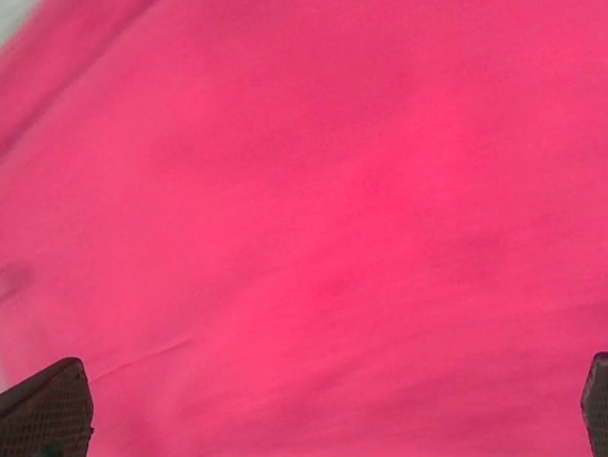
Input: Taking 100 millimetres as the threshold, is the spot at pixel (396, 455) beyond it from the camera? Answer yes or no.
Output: Yes.
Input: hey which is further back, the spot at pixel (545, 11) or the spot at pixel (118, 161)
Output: spot at pixel (118, 161)
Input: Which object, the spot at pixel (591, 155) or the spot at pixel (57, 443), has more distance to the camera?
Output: spot at pixel (591, 155)
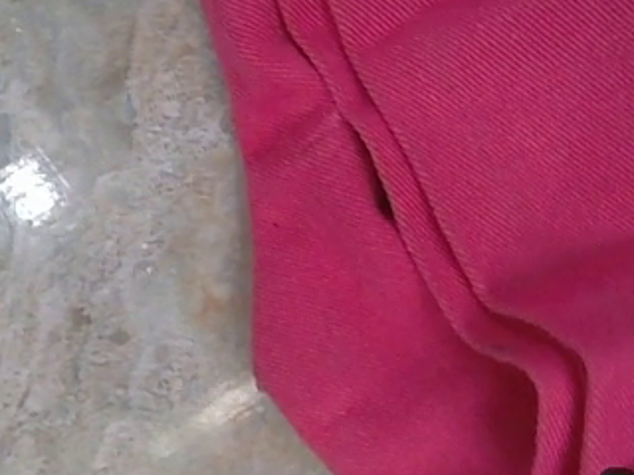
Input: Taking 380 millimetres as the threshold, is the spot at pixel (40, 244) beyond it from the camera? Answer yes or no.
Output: No.
